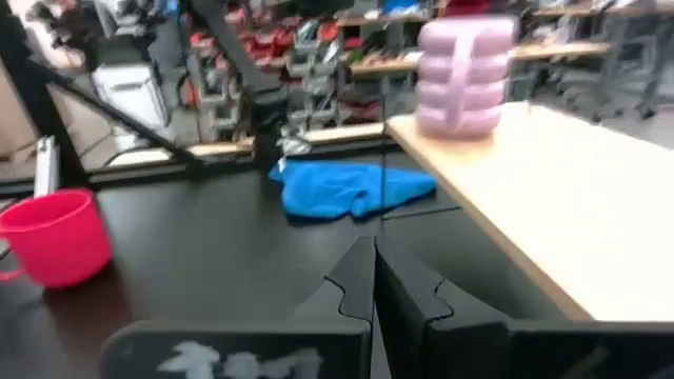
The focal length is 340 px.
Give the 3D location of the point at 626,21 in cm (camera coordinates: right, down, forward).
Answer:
(241.3, -141.4, 280.9)

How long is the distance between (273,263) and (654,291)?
13.70 inches

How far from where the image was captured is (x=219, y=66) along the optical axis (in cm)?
223.1

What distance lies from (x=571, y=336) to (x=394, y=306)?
0.045 metres

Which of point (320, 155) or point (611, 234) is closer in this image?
point (611, 234)

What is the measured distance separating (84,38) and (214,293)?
3550 millimetres

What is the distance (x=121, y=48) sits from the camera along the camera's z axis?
2975mm

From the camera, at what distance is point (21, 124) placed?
2981 millimetres

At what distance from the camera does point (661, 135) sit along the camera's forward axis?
2.761m

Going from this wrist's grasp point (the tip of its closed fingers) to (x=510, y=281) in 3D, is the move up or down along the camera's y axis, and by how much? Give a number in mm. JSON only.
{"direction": "down", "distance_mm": 81}

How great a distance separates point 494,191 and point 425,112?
11.6cm

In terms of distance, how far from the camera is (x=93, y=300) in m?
0.374

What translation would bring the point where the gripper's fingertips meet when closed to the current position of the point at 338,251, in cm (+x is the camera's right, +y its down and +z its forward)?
(-1.1, 5.9, 32.1)

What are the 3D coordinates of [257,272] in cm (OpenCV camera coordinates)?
(-9.7, 9.8, 40.3)

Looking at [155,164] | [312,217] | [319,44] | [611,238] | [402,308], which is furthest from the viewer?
[319,44]

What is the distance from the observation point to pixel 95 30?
288.3 centimetres

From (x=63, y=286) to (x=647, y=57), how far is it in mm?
4463

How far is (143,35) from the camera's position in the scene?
117.99 inches

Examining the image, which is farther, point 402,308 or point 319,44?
point 319,44

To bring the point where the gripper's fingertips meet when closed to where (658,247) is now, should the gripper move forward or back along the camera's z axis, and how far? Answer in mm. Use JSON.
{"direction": "forward", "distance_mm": 71}

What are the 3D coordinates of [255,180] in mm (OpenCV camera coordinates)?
(-154, -17, 627)

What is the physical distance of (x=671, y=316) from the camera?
0.140 m

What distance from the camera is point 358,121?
3.328 m

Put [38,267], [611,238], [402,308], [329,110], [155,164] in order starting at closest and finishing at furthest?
[402,308], [611,238], [38,267], [155,164], [329,110]

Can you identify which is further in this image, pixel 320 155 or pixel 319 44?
pixel 319 44

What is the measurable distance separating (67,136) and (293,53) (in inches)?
66.86

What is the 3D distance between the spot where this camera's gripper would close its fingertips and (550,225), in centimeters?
15.2
